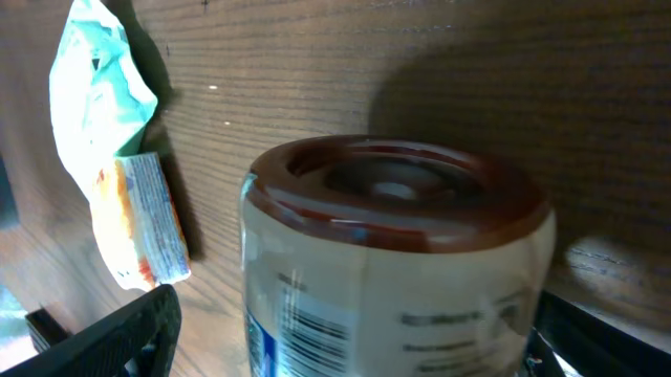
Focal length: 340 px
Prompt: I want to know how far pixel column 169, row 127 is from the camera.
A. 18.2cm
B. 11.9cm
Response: A

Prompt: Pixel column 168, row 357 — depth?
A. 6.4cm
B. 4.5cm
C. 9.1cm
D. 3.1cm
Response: C

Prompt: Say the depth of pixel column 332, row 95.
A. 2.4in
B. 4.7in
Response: B

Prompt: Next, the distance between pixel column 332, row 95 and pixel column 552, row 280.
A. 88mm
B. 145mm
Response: A

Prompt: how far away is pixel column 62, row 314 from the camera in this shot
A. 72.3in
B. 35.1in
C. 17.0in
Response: C

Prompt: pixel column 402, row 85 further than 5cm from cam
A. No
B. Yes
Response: B

